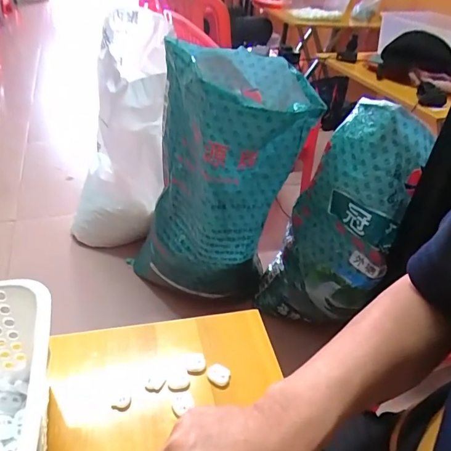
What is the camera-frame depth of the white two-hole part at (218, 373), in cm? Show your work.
Edge pixels: (206, 374), (230, 374)
True size across the view ≈ 2.4 cm
Size in the image = 230 - 206 = 24 px
Focal length ≈ 400 px
Depth = focal length · true size / size in the image = 400 · 2.4 / 24 = 40.0 cm
